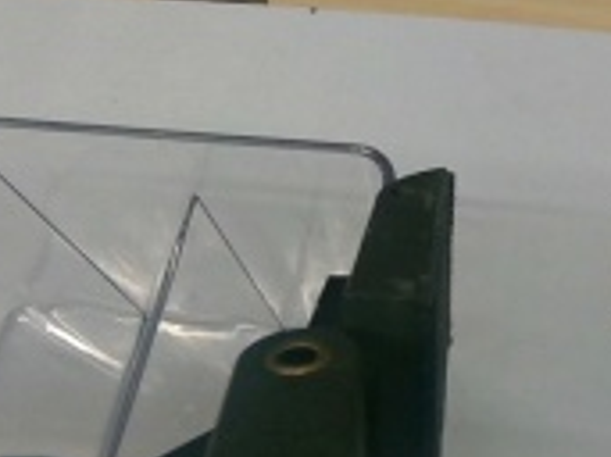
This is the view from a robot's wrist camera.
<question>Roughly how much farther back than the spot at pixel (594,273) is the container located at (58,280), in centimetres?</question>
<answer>Approximately 3.6 centimetres</answer>
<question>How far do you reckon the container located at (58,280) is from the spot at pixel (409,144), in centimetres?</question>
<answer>Approximately 11.6 centimetres</answer>
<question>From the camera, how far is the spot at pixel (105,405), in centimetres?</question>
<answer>Approximately 23.8 centimetres</answer>
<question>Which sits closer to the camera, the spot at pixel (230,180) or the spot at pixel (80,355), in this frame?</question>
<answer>The spot at pixel (230,180)</answer>
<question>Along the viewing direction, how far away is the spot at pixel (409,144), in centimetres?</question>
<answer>Approximately 25.8 centimetres</answer>
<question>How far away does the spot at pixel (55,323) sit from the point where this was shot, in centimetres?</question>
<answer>Approximately 25.4 centimetres</answer>
